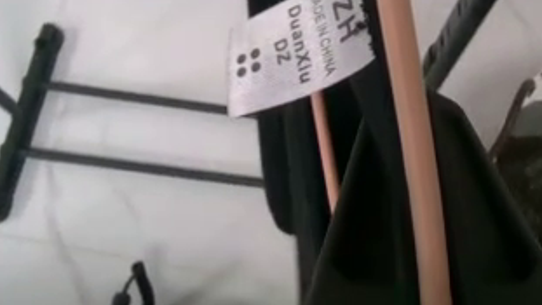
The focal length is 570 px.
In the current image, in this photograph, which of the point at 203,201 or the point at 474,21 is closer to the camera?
the point at 474,21

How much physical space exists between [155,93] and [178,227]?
0.282m

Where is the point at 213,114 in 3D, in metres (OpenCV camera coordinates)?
(-0.113, -0.080, 1.190)

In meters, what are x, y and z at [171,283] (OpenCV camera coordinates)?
(-0.178, 0.241, 1.102)

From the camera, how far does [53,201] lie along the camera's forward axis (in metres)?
1.146

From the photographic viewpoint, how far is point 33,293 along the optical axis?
1.100 meters

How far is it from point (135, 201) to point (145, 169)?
6.3cm

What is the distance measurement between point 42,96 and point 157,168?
275mm

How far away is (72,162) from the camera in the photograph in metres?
1.166

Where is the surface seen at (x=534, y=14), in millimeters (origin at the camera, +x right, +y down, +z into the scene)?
(624, -327, 1249)

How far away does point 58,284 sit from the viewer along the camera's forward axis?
3.618ft

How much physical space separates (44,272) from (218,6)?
631 millimetres

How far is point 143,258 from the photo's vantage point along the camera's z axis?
111.4 centimetres

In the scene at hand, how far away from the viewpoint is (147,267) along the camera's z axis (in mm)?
1109

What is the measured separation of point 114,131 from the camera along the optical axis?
3.879 ft

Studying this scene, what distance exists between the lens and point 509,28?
123.9 centimetres

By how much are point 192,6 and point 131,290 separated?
1.970 ft

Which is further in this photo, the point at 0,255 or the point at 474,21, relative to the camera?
the point at 0,255

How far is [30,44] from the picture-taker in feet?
4.064

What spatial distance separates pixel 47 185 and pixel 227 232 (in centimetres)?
35.1
